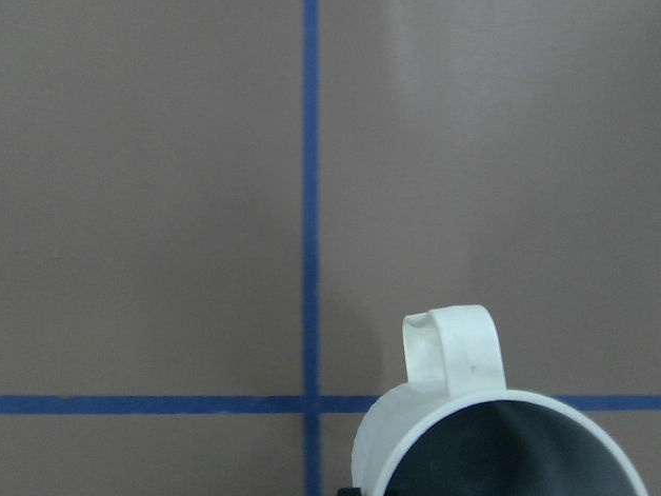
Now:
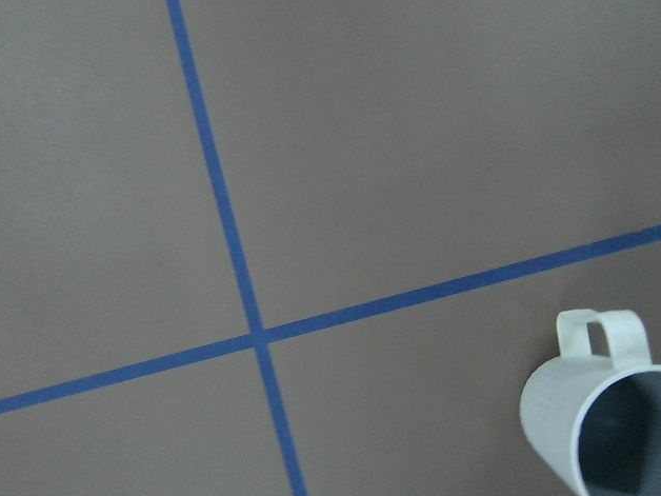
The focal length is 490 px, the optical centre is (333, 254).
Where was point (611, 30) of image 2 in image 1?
[164, 155]
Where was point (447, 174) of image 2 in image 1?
out of view
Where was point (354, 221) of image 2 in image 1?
out of view
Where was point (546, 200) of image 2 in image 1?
[5, 328]
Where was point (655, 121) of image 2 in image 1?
[170, 273]
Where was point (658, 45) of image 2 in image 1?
[208, 190]
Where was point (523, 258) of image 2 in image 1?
out of view
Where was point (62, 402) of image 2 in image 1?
out of view
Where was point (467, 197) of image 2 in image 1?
out of view
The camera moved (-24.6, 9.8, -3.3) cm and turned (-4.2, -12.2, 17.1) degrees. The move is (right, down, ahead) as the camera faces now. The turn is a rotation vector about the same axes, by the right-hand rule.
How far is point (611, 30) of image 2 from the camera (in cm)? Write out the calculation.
Match in image 1: (164, 155)
Lens distortion: small
With the camera's turn undone = (164, 155) rotated by (4.2, 12.2, -17.1) degrees = (246, 161)
Parallax in x = 246 - 611 = -365 px
Pixels from centre = 246 - 333 = -87 px
Depth = (focal length × move right - pixels from centre × move ahead) / parallax = (490 × (-24.6) - (-87) × (-3.3)) / (-365) = (-12054 - 287.1) / (-365) = -12341.1 / (-365) = 33.8 cm
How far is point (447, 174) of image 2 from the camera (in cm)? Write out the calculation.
Match in image 1: out of view, so can't triangulate
Depth ≈ 33.9 cm
